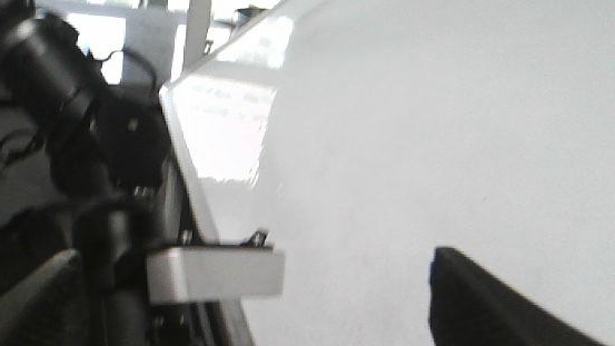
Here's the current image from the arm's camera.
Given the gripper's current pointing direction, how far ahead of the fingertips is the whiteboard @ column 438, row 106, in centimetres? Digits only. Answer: 38.7
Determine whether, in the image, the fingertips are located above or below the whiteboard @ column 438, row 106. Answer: below
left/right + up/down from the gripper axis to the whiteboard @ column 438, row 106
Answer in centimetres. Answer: right: 16.9, then down: 8.0
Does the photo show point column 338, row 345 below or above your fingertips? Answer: below
